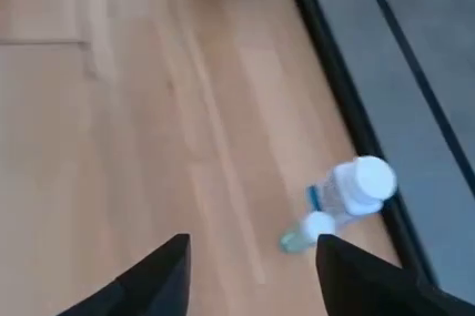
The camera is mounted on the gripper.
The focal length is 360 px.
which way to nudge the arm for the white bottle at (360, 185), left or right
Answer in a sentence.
That's right.
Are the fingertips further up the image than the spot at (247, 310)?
Yes.
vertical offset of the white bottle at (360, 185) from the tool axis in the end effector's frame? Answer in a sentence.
The gripper should go 40 mm down.
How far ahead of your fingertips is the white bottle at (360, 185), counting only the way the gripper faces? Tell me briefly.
Roughly 187 mm ahead of the tips.
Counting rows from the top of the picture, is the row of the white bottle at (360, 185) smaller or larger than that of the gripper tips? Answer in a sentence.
The row number is smaller for the white bottle at (360, 185).
